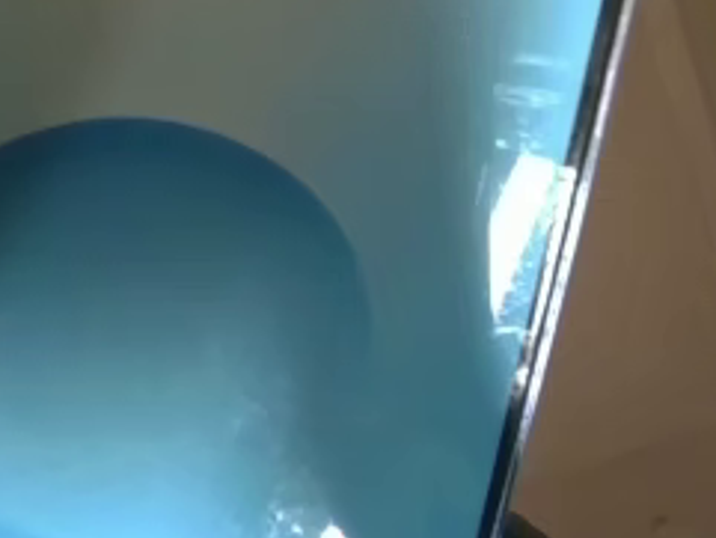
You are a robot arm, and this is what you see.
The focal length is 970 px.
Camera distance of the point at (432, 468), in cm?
8.5 cm
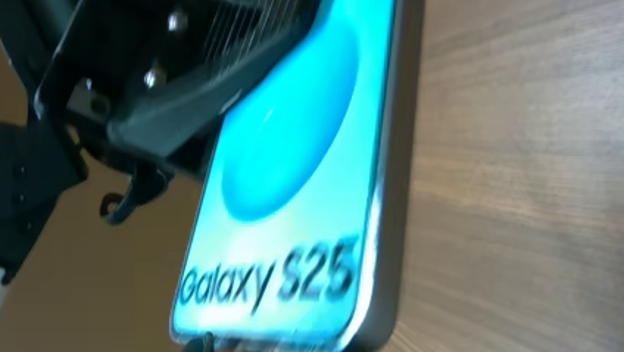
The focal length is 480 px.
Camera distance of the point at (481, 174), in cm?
39.1 cm
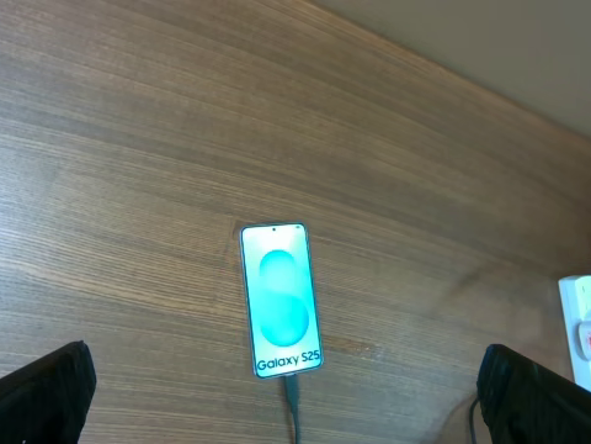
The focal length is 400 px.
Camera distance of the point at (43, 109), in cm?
35.3 cm
